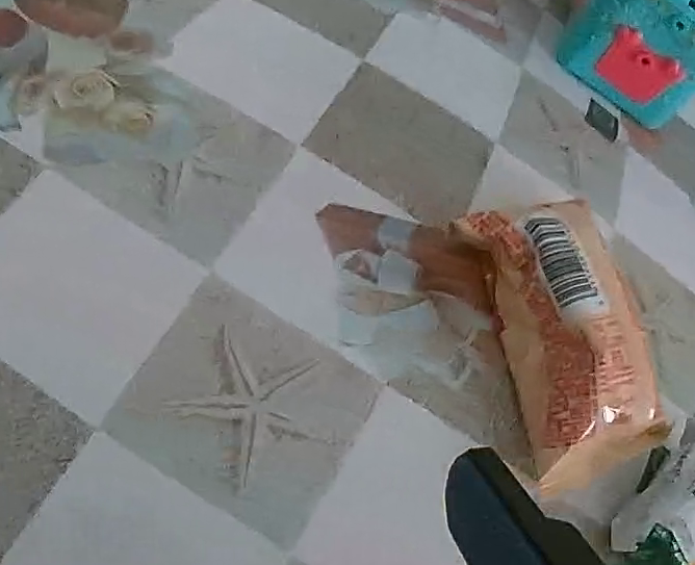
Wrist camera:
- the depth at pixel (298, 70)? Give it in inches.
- 9.6 inches
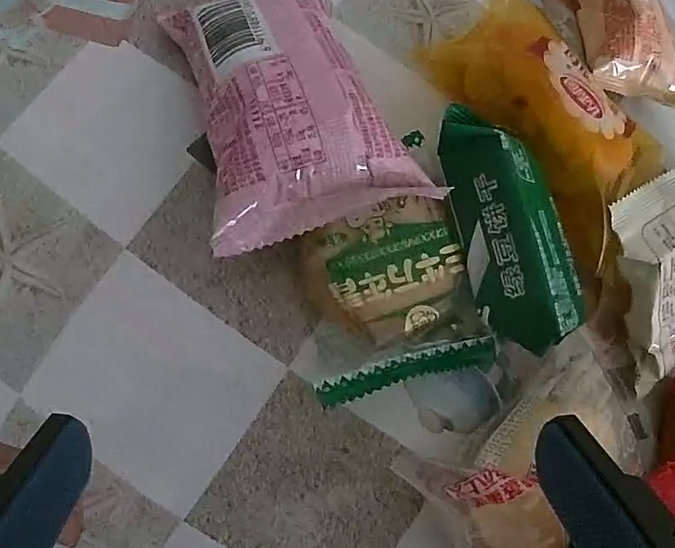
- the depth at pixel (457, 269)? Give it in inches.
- 6.4 inches
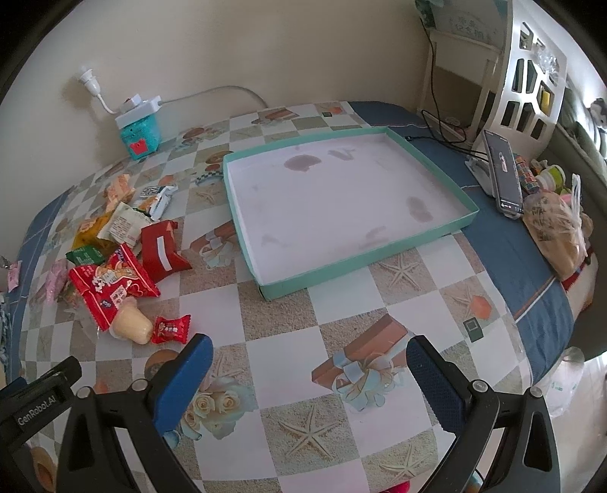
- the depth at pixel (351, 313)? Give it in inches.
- 8.0 inches
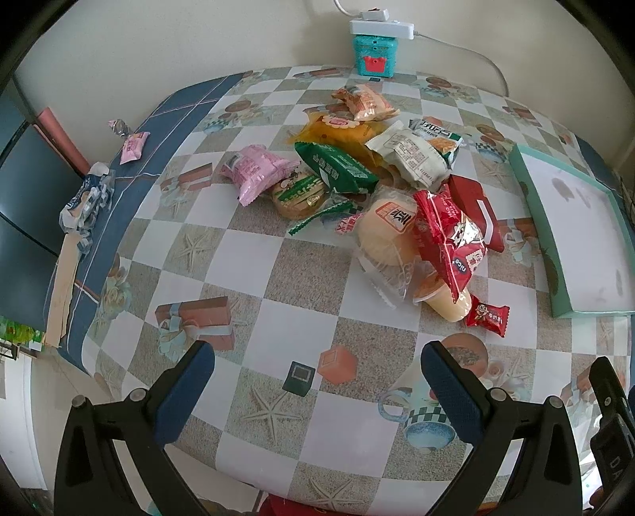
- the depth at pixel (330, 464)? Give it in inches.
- 5.6 inches
